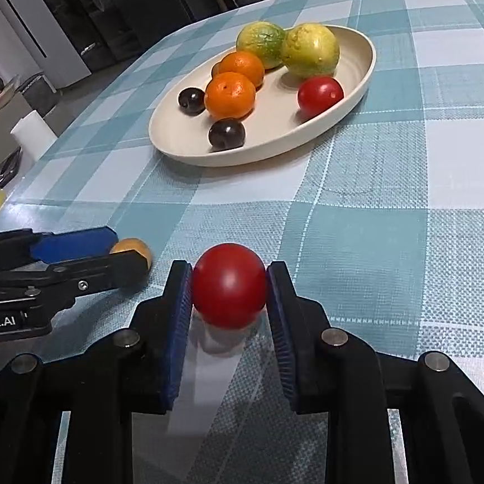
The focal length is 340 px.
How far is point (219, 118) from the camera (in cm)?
27.2
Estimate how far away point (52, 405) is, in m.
0.063
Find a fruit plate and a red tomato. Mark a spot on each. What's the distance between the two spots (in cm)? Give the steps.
Fruit plate: at (266, 143), depth ≈ 19.8 cm
Red tomato: at (228, 273), depth ≈ 11.8 cm
Offset across the image ≈ 6.1 cm
Depth offset = 19.8 - 11.8 = 8.0 cm
Straight-line distance = √(offset across the image² + depth offset²) = √(6.1² + 8.0²) = 10.1 cm
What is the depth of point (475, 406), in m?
0.048
